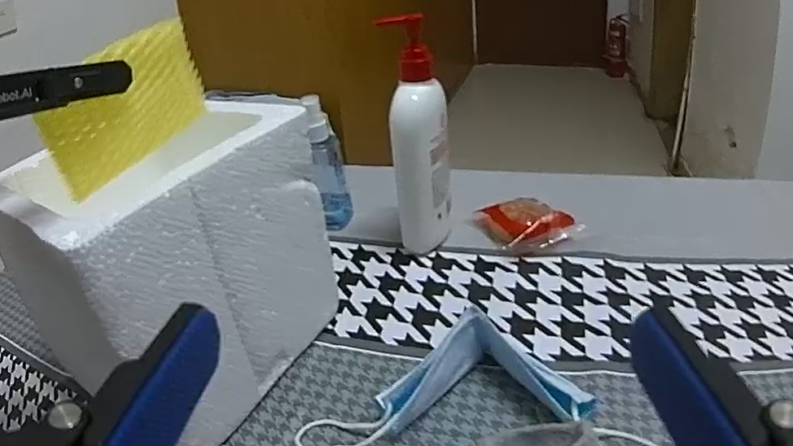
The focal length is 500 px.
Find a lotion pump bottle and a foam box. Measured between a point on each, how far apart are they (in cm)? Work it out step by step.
Lotion pump bottle: at (418, 149), depth ≈ 38.9 cm
Foam box: at (226, 245), depth ≈ 24.7 cm
Gap across the image ≈ 11.4 cm
Depth gap = 38.9 - 24.7 = 14.2 cm
Total distance = √(gap across the image² + depth gap²) = √(11.4² + 14.2²) = 18.2 cm
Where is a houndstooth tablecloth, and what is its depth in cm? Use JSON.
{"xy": [586, 295], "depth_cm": 36.0}
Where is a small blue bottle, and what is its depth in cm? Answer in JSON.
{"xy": [330, 173], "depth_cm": 46.5}
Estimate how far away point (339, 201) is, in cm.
47.7
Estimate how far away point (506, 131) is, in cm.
268.2
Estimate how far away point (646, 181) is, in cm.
51.1
